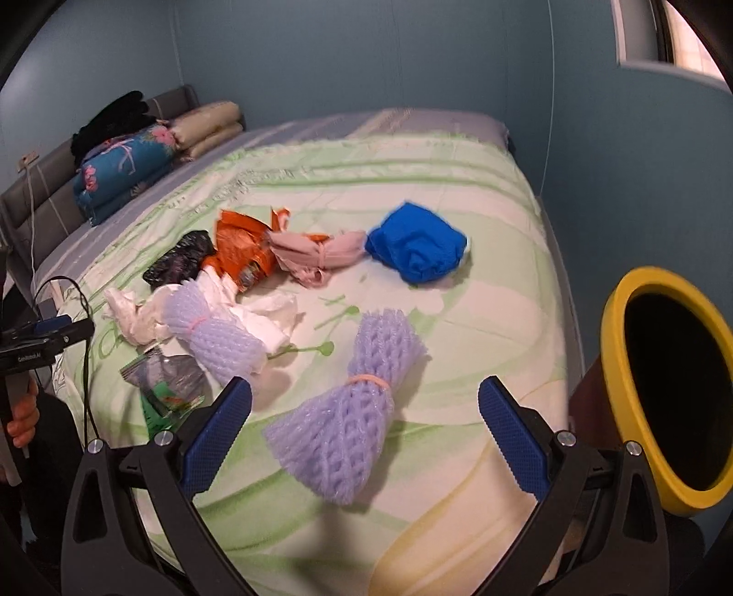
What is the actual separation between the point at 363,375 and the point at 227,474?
12.3cm

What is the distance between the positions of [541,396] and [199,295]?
0.32 m

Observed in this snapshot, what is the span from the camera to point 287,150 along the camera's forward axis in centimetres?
76.0

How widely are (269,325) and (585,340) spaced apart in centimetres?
89.6

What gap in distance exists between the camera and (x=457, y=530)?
0.385 ft

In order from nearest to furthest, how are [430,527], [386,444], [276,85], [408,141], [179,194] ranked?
[430,527]
[386,444]
[408,141]
[179,194]
[276,85]

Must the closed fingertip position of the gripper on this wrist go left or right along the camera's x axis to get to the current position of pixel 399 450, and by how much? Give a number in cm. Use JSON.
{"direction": "right", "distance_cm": 2.0}

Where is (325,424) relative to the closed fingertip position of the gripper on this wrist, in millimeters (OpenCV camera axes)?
(-24, 34, 17)

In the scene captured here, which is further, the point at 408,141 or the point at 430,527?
the point at 408,141

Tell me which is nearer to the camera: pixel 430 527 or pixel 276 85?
pixel 430 527

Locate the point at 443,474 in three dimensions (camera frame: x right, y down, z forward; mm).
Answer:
(47, 107, 142)

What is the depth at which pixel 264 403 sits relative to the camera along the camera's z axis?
19.6cm

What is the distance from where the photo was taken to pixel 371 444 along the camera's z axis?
0.14m

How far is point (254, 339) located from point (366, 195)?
30.8 cm

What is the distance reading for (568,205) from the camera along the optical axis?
3.095 ft

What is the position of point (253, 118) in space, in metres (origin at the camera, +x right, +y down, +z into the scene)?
(-0.850, -1.353, 1.694)

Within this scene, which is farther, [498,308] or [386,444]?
[498,308]

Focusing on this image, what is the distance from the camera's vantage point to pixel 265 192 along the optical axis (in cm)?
53.3

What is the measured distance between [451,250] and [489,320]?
7.0 centimetres

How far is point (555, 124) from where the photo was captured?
1.00 metres

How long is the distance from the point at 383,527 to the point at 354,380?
0.310 ft

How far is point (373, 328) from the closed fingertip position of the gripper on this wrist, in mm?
60

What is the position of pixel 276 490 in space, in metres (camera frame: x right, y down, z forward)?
(-0.057, 0.124, 0.144)

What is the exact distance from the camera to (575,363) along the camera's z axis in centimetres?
67.5

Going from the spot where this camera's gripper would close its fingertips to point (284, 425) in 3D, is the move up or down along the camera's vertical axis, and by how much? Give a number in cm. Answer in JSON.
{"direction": "down", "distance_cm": 3.8}

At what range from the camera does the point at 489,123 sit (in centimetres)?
103.8

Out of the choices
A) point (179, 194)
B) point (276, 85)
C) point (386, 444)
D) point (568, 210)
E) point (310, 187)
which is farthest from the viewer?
point (276, 85)
